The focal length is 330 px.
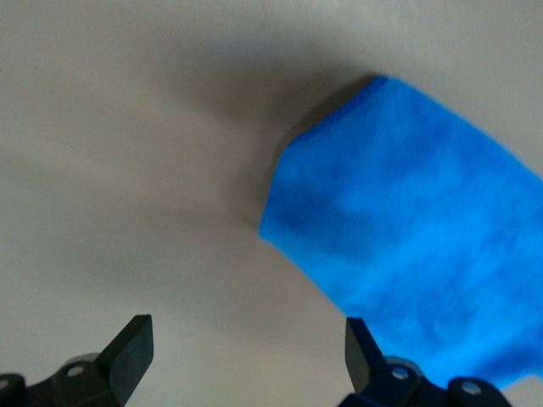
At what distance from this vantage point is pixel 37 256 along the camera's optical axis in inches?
9.87

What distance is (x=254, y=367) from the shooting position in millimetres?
297

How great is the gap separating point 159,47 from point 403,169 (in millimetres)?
151

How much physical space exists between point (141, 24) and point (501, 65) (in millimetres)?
189

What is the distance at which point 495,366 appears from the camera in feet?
0.882

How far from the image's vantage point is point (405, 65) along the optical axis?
0.565 feet

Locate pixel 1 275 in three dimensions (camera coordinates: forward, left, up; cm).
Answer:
(26.3, 22.0, -5.7)

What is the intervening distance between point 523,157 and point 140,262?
0.865 feet

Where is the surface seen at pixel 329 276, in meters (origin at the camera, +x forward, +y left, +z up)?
(0.226, -0.038, -0.050)

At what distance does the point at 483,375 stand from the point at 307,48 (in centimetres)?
29.3

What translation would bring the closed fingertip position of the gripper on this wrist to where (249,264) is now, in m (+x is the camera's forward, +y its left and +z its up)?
(0.077, 0.007, 0.016)

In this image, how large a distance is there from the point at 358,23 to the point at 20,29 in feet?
0.586

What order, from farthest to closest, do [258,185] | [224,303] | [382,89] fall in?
[224,303] → [258,185] → [382,89]

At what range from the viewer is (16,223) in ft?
0.777

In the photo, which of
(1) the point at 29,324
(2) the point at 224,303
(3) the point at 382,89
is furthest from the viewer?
(1) the point at 29,324

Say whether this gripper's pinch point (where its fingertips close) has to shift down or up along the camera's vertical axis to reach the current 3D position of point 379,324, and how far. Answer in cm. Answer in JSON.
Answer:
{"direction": "down", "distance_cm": 3.0}

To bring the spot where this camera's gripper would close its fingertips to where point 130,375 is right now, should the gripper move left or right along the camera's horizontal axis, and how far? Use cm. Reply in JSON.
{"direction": "left", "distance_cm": 4.5}

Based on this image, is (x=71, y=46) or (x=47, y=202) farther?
(x=47, y=202)

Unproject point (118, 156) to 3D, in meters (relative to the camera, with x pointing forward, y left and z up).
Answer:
(0.207, 0.098, 0.031)

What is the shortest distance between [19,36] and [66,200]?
0.101 meters

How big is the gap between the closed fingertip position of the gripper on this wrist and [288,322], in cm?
11.1

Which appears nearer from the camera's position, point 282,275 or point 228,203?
point 228,203

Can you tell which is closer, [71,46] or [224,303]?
[71,46]

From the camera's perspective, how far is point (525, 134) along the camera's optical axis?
0.605ft

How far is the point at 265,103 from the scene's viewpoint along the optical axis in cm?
18.7

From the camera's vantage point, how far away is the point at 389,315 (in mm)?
243

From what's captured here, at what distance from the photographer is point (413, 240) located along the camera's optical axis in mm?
212
